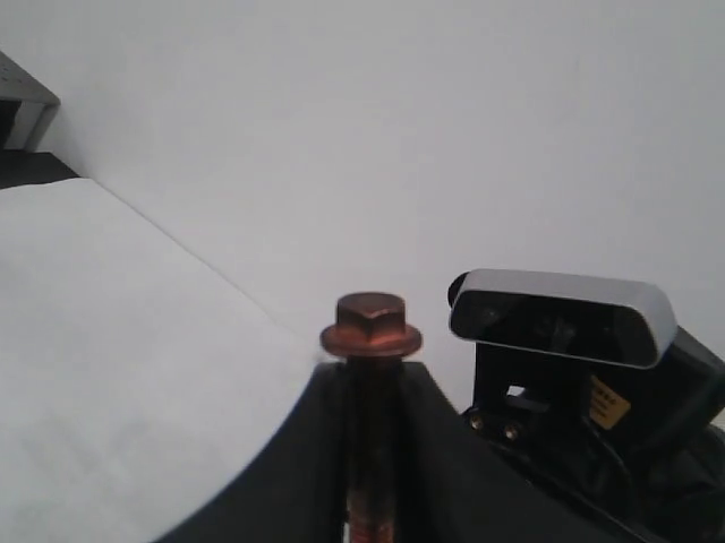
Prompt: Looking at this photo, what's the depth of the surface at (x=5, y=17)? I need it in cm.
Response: Approximately 70.3 centimetres

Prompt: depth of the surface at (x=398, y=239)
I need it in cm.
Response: Approximately 64.5 centimetres

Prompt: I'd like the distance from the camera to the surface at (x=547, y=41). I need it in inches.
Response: Approximately 22.0 inches

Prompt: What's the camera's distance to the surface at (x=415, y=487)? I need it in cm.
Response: Approximately 8.1 centimetres

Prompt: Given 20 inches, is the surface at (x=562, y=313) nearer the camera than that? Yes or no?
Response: Yes

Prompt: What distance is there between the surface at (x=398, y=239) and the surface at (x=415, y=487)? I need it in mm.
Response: Approximately 567 millimetres

